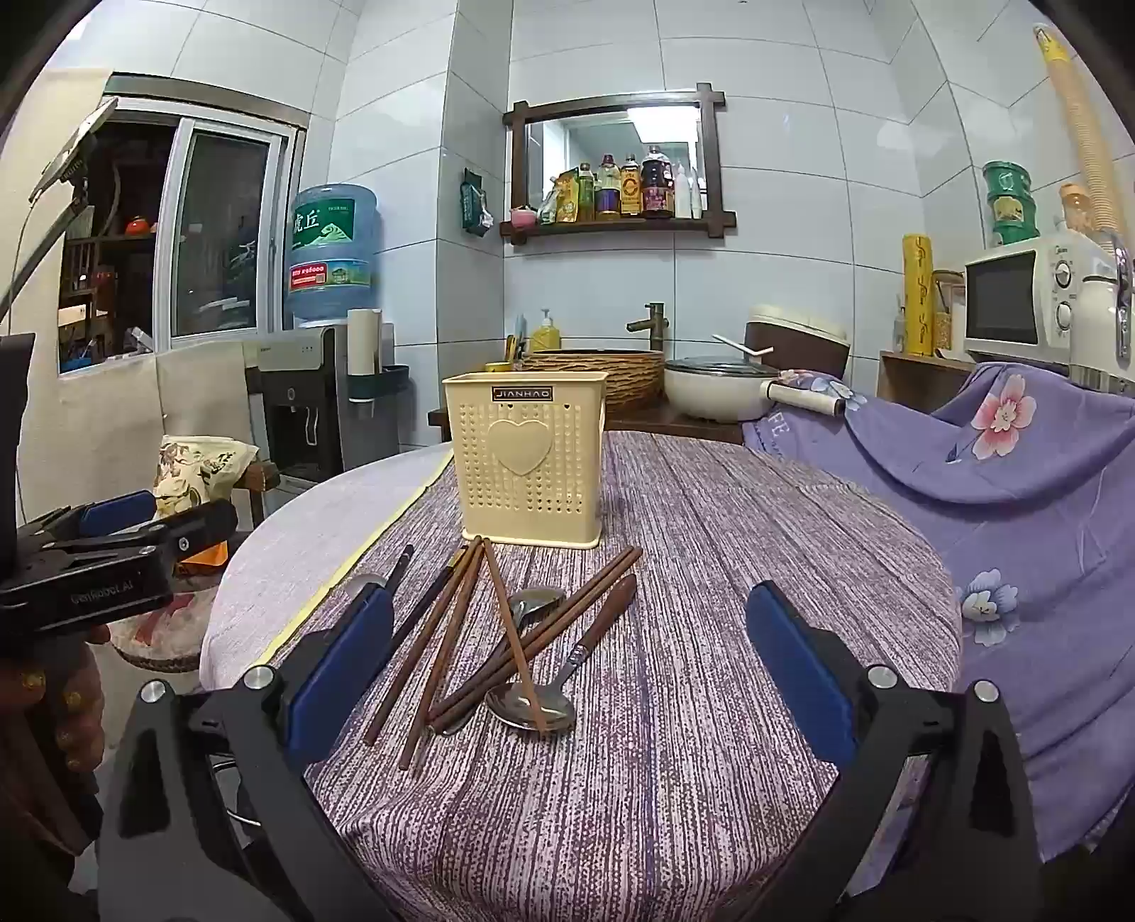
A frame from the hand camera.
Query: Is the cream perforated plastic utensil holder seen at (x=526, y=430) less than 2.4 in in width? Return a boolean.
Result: false
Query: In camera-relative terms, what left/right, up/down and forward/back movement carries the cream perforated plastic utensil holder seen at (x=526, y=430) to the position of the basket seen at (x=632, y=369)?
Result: 7.4 in to the right; 7.2 in up; 25.2 in forward
